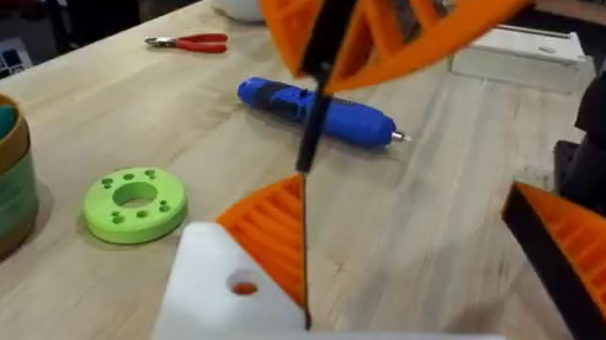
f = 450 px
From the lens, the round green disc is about 381 mm away.
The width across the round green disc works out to 88 mm.
